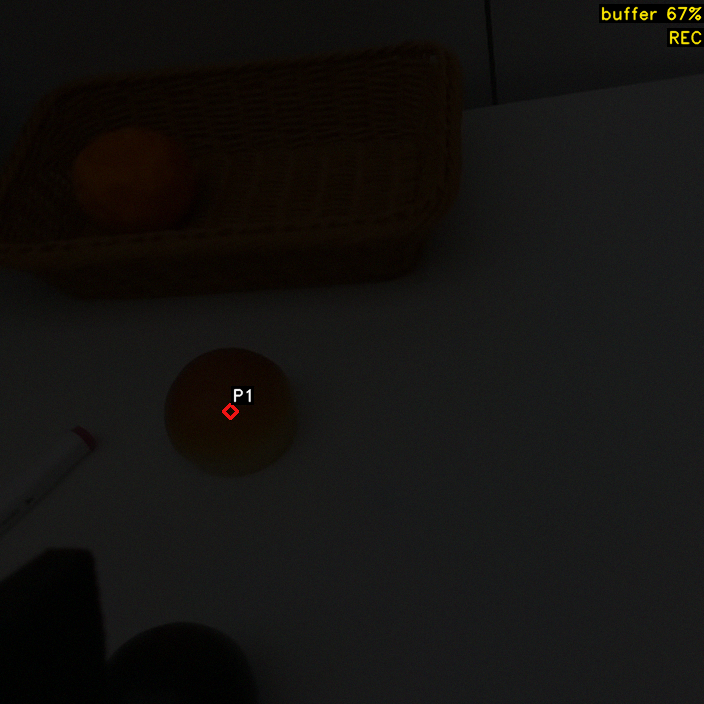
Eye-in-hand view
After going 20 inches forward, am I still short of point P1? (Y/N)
N
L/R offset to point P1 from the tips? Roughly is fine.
4 inches to the left
